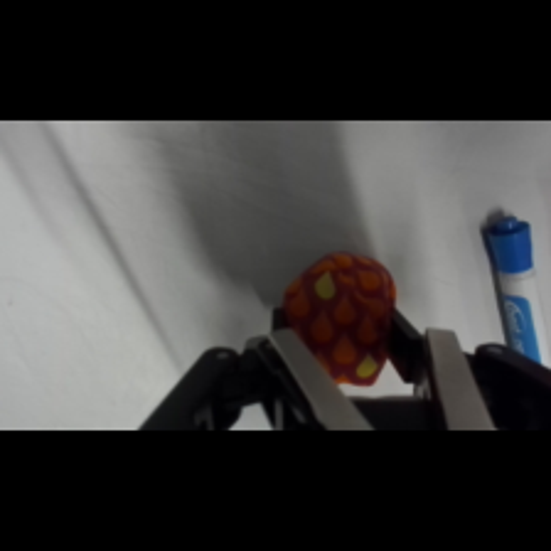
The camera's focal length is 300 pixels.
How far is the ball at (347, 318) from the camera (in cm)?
13.3
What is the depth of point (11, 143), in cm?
15.3
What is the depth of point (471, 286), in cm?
17.7
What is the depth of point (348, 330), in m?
0.131
